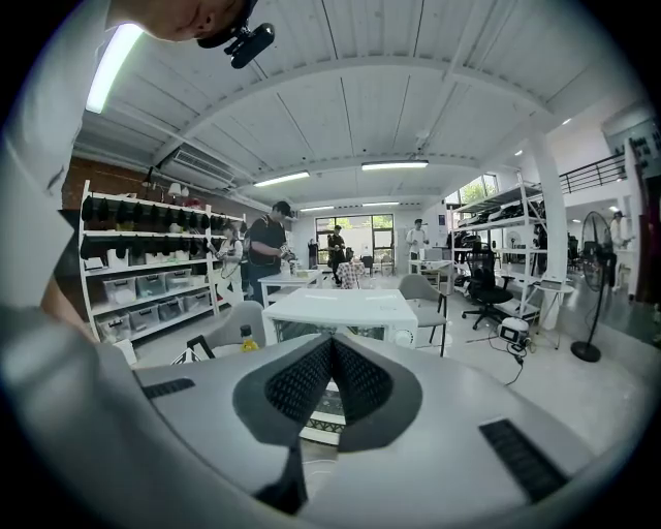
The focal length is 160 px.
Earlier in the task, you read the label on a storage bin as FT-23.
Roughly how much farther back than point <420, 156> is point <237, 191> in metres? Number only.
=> 0.85
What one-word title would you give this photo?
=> Workshop
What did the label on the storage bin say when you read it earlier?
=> The label on the storage bin said FT-23.
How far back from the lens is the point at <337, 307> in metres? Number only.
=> 0.43
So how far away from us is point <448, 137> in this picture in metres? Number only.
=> 1.81
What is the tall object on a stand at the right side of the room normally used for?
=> Blowing air to cool people
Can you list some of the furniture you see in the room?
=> White tables, chairs, shelving racks
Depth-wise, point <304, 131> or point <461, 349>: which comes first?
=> point <461, 349>
